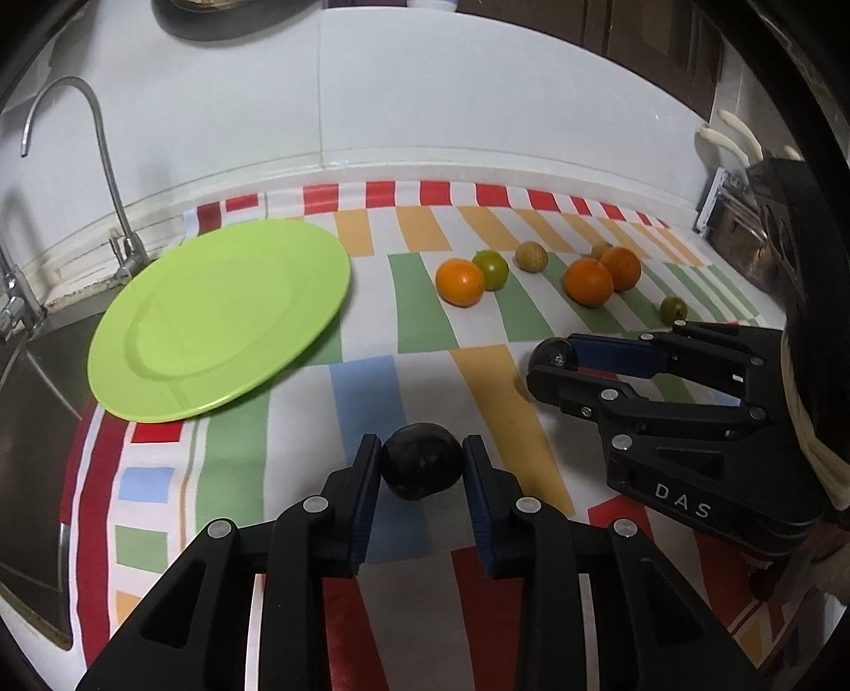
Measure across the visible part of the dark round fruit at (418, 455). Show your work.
Actual size ≈ 2.6 cm
Opposite edges: (407, 425), (433, 493)
Size in the image = √((433 − 407)² + (493 − 425)²) = 73 px
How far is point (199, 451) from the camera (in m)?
0.14
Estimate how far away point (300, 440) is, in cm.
14.7
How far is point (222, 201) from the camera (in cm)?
29.5
